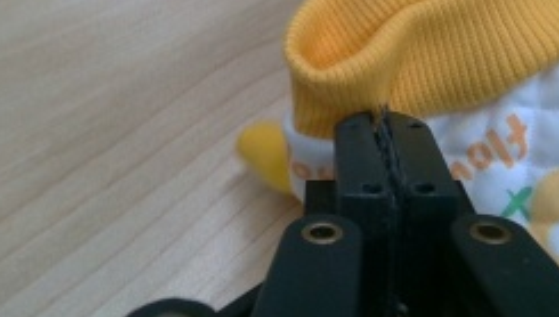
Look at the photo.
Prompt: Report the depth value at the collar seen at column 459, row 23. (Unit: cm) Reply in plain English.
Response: Looks like 9.4cm.

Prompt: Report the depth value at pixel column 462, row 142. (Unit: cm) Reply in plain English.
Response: Looks like 9.5cm.

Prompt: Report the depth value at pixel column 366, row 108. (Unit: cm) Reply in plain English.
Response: Looks like 10.0cm.

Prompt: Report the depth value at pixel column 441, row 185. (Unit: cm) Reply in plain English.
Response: Looks like 7.6cm.

